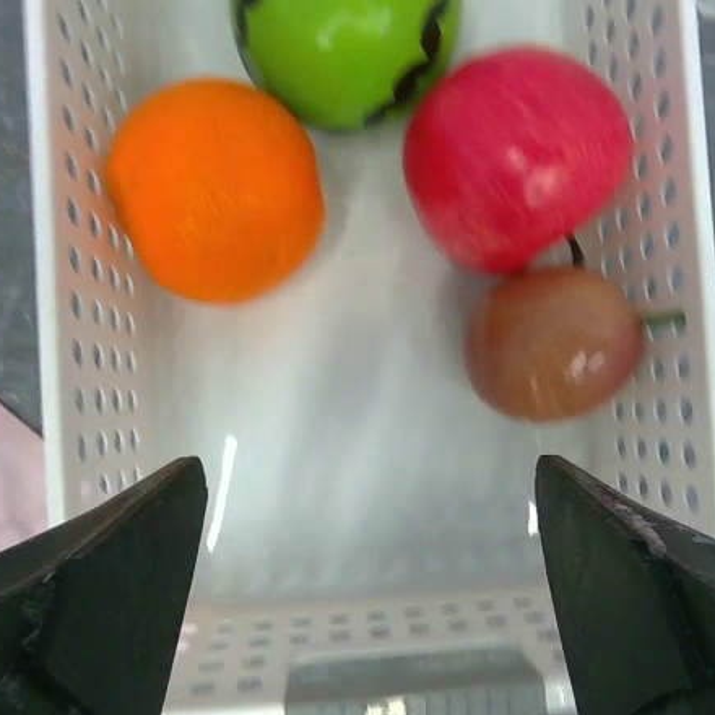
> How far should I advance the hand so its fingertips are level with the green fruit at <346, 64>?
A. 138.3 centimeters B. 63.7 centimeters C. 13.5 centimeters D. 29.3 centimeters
C
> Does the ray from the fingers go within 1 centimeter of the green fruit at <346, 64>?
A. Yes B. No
B
